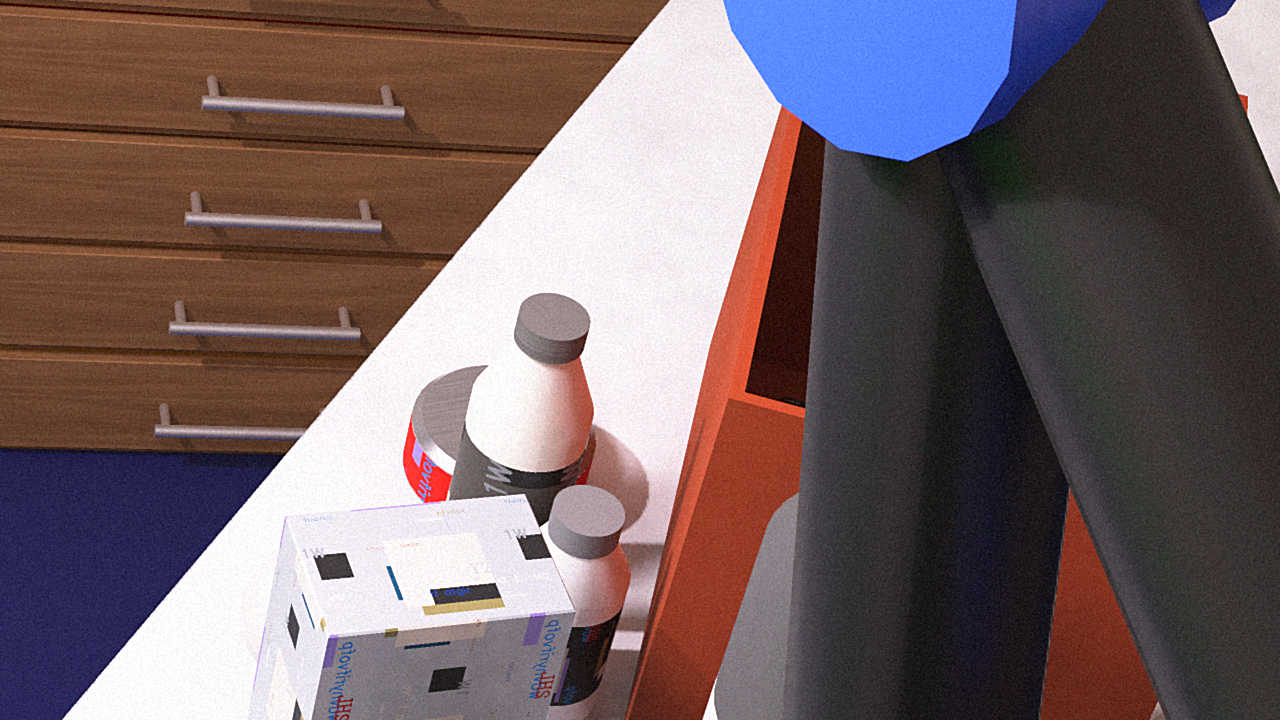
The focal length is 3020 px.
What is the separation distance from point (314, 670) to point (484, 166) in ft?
4.522

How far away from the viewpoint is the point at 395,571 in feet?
3.656

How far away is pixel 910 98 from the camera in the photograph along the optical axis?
0.618 meters

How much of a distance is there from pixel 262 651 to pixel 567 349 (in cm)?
17.7

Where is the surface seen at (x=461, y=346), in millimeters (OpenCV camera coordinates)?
(-86, -7, 1455)

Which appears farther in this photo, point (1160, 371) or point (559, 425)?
point (559, 425)

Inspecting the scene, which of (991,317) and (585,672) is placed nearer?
(991,317)

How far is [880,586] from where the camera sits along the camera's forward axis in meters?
0.699

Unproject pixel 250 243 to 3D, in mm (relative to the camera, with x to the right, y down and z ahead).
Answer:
(-318, -95, 2462)

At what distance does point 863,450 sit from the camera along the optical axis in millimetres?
684

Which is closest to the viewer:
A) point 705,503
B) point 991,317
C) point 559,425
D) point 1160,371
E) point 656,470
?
point 1160,371

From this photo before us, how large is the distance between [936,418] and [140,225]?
1.821 m

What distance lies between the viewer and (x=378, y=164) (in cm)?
243.2

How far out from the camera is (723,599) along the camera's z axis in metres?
1.189

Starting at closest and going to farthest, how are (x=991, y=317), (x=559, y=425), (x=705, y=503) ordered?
(x=991, y=317)
(x=705, y=503)
(x=559, y=425)

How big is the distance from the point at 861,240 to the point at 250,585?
63.6 cm

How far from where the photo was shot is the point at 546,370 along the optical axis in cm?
123.9

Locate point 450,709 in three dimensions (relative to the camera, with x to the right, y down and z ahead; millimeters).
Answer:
(-71, 131, 1134)

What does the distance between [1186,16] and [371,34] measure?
1.765 metres

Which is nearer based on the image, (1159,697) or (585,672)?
(1159,697)

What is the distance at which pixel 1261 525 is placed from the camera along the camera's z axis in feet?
1.994

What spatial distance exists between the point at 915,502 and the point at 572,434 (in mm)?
578

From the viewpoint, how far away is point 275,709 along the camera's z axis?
115.6 centimetres
